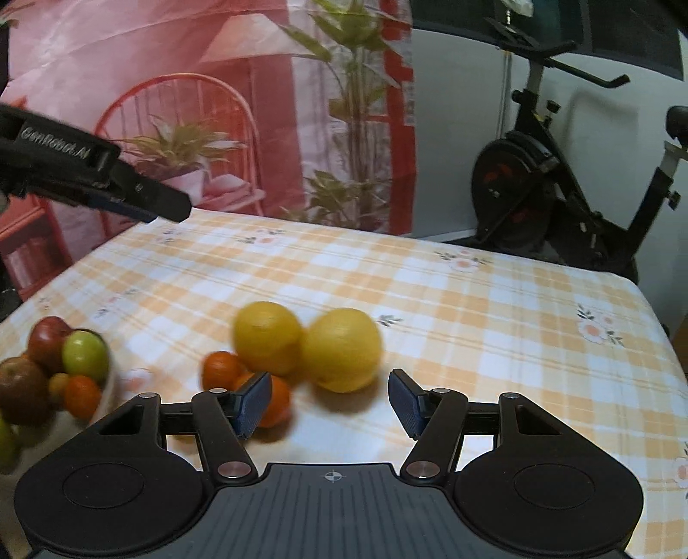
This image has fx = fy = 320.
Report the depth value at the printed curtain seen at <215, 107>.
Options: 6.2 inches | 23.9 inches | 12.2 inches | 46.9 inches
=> 23.9 inches
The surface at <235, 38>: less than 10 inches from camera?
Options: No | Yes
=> No
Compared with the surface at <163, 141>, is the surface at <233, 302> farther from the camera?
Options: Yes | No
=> No
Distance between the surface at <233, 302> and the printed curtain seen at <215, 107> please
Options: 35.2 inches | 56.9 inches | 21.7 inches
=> 21.7 inches
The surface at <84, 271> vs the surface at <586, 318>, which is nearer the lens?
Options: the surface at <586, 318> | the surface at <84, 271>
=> the surface at <586, 318>
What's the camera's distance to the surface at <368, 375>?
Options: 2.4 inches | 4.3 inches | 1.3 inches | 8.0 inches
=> 8.0 inches
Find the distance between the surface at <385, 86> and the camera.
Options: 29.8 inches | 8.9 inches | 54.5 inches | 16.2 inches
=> 29.8 inches
